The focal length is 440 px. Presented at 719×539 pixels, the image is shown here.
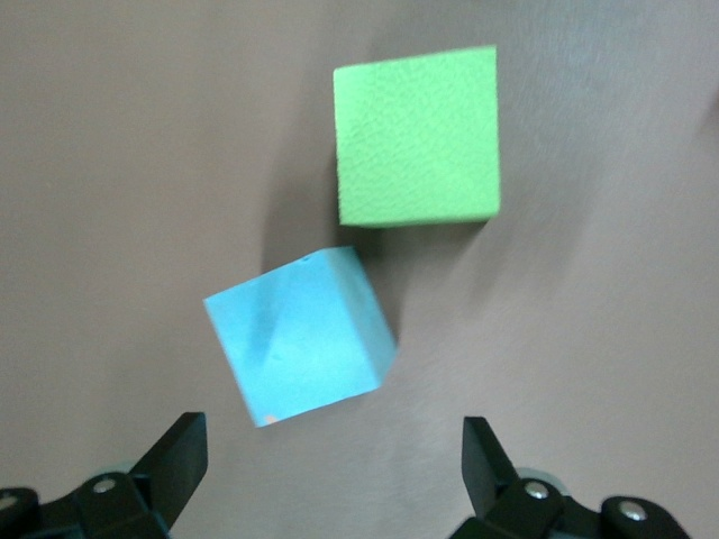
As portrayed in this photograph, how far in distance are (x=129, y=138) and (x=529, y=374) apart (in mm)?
259

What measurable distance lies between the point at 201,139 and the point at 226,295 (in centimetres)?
10.8

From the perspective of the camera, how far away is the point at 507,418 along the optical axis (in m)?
0.224

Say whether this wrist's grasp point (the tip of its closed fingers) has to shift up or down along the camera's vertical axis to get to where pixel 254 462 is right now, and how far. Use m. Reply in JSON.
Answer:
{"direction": "down", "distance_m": 0.049}

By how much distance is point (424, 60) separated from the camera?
161 millimetres

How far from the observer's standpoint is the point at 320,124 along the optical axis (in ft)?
0.753

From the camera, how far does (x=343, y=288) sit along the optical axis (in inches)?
7.11

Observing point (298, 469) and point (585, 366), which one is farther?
point (298, 469)

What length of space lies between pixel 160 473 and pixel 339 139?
0.418ft

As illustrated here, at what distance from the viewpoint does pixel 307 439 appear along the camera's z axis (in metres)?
0.248

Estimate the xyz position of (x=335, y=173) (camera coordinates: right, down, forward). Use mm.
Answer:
(-15, -53, 231)

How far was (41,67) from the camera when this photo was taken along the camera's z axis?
261 mm

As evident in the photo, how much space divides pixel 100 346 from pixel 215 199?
122mm

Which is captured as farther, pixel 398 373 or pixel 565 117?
pixel 398 373

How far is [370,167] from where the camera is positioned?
0.168 m

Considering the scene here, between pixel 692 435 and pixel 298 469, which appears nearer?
pixel 692 435

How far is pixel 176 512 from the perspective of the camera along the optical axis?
0.128 m

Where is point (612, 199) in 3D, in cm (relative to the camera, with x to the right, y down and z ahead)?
(11.8, -3.6, 20.5)

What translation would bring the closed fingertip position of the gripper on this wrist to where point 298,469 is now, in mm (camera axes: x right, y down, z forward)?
(-27, 51, 87)

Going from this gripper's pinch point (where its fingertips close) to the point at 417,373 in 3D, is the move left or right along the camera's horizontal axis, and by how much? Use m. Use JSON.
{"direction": "right", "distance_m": 0.039}

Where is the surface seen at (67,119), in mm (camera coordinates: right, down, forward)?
(-178, -94, 260)

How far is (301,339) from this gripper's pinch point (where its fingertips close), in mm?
41

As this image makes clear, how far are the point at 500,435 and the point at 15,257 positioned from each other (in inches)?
12.40

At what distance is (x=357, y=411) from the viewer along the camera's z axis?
240 millimetres

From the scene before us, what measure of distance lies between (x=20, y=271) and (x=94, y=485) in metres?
0.241
